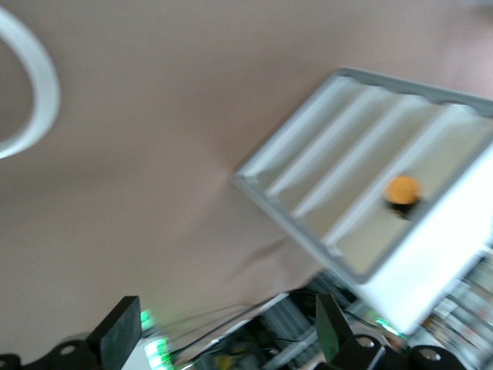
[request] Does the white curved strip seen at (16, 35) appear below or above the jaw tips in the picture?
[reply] Above
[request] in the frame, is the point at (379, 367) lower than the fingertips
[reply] Yes
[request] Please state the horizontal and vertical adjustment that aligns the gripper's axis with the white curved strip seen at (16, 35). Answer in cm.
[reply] Left: 21.5 cm, up: 19.9 cm
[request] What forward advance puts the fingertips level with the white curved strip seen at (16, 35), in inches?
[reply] About 5.6 in
